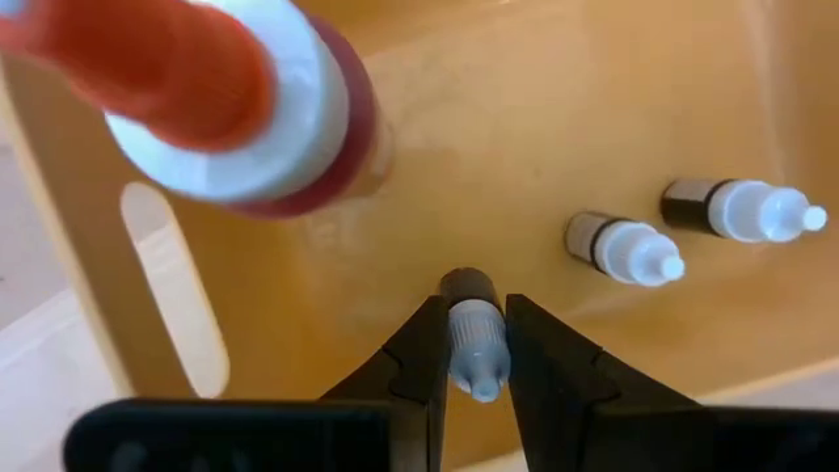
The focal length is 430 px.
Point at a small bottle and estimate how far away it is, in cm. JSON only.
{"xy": [743, 210], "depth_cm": 11.8}
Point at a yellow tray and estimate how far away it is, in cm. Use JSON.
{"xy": [564, 102], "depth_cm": 14.3}
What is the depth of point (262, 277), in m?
0.12
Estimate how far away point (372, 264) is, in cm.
14.3
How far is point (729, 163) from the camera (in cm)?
15.1
